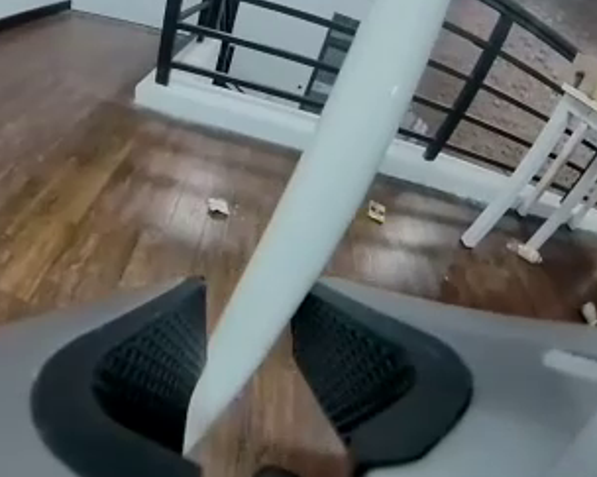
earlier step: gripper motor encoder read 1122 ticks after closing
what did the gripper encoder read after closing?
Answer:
1122 ticks
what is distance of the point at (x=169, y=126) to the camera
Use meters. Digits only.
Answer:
1.101
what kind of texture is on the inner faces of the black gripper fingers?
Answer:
a ridged, grid-like texture
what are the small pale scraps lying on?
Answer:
The small pale scraps are lying on the wooden floor.
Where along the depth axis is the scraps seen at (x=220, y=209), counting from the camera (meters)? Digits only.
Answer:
0.933
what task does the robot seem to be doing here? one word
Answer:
Cleaning
